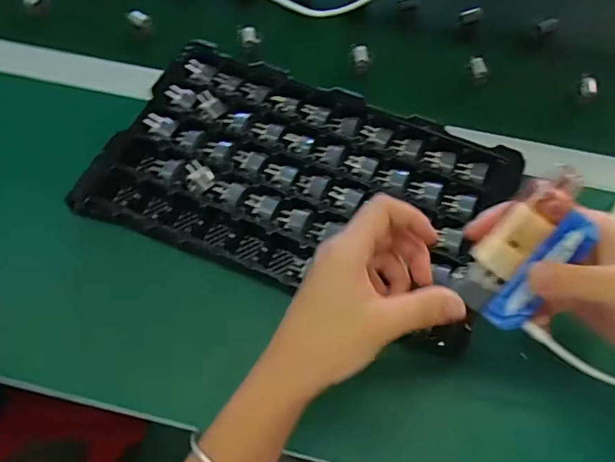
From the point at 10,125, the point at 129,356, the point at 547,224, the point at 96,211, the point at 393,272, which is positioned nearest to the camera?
the point at 547,224

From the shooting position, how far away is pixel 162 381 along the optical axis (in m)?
0.625

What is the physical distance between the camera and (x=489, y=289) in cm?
28.0

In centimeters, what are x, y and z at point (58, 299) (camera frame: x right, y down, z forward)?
(-26.9, 7.4, 55.4)

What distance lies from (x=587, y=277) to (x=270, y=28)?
1.480 feet

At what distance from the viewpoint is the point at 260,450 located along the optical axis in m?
0.289

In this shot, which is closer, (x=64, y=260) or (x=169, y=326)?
(x=64, y=260)

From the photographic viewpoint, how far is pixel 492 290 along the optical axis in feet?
0.916

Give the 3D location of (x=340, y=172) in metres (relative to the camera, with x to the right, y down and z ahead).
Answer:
(0.031, -0.054, 0.458)

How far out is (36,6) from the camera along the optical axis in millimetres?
609

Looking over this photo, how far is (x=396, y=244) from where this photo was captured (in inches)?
12.99

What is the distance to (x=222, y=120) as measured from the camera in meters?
0.491

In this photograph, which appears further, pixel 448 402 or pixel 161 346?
pixel 161 346

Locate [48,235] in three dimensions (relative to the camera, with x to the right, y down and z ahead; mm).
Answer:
(-279, 5, 554)

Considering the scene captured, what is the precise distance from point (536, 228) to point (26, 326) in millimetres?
495

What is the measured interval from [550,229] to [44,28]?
0.596 metres

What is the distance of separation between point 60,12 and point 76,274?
0.312 metres

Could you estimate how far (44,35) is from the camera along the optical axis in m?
0.593

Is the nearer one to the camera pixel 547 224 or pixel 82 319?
pixel 547 224

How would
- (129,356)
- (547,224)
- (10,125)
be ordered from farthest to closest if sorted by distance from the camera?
(129,356)
(10,125)
(547,224)

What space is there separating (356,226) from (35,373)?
401mm

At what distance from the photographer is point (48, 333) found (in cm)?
53.7

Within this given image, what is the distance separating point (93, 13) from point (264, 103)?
274 mm
